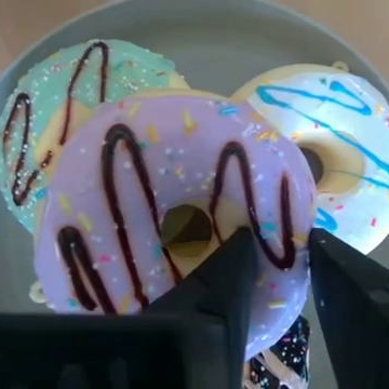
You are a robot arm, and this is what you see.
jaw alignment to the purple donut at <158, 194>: 3.3 centimeters to the left; 2.3 centimeters up
